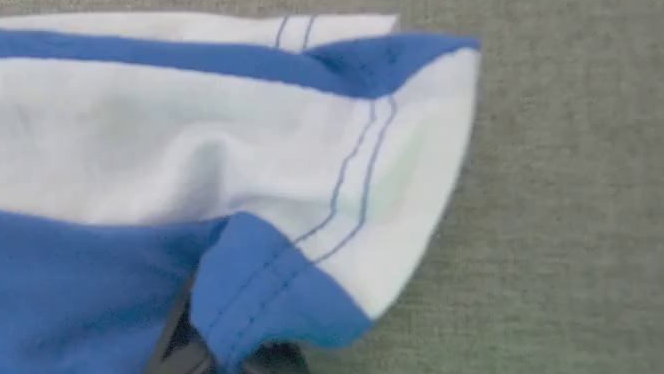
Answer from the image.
**What distance separates the surface at column 587, row 20 from the camera, in inches? Roughly is fine. Reply in plain English.**
About 5 inches from the camera.

**Please verify whether the lens is less than 3 inches from the surface at column 573, row 136. Yes or no?**
no

**What's the distance from my viewpoint to the surface at column 639, row 27, in inches? Roughly is fine. Reply in plain English.**
That's 5 inches.

**What is the depth value of the surface at column 648, row 25, in inches? Roughly is fine. Reply in plain English.**
Roughly 5 inches from the viewpoint.

**What's the range from the camera to the surface at column 483, row 186, in inches? Roughly is fine. Reply in plain English.**
I'd estimate 4 inches.

